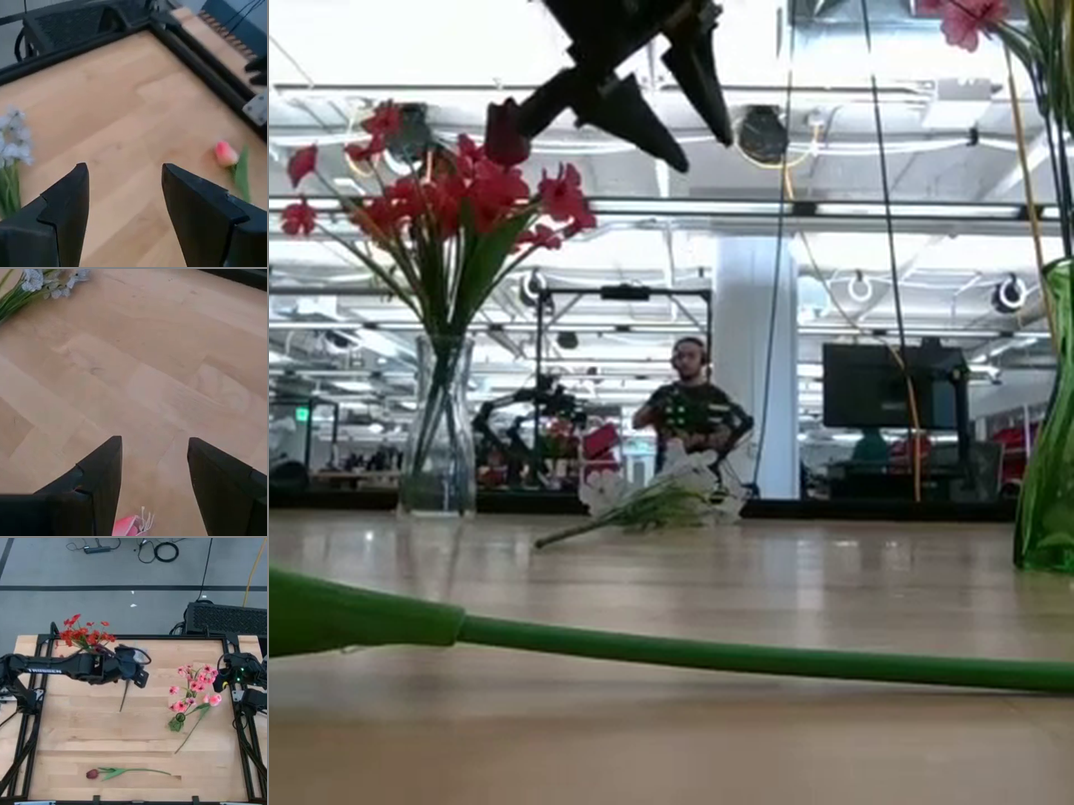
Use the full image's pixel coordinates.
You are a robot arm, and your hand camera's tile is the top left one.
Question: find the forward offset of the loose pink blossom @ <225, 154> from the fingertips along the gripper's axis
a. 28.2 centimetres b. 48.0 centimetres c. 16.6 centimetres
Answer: a

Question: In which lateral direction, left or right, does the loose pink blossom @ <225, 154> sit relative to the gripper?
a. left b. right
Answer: b

